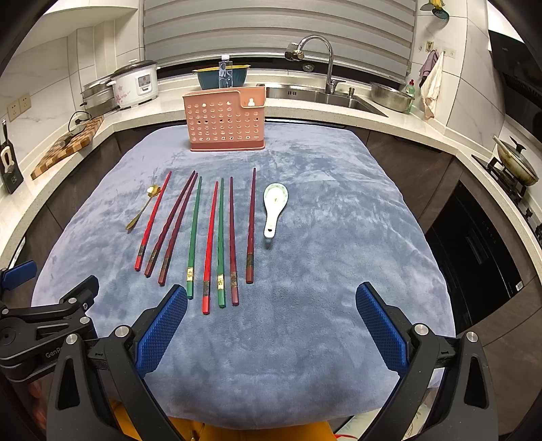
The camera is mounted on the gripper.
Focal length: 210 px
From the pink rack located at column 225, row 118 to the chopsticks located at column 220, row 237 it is 28.4 cm.
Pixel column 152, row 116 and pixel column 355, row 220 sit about 73.8 cm from each other.
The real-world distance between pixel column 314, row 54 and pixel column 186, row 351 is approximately 136.7 cm.
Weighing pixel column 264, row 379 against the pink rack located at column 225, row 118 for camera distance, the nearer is pixel column 264, row 379.
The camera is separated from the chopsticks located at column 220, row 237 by 27.5 cm.
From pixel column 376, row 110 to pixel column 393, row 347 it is 101.3 cm.
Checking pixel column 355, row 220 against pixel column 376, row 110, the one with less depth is pixel column 355, row 220.
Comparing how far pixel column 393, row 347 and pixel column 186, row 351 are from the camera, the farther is pixel column 186, row 351.
